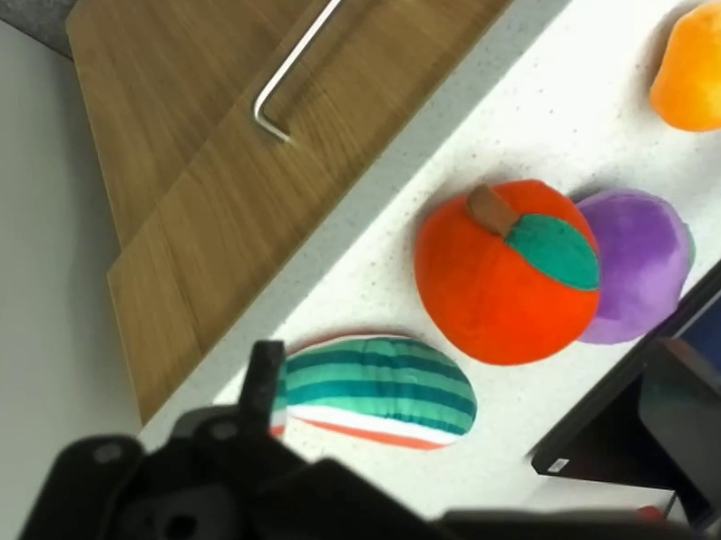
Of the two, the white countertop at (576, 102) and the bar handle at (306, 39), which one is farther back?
bar handle
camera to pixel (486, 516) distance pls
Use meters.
0.098
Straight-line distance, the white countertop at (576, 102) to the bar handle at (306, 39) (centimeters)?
15.1
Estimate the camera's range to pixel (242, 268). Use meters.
0.376
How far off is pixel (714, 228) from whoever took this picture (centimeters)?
40.2
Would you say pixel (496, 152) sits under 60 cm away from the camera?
Yes
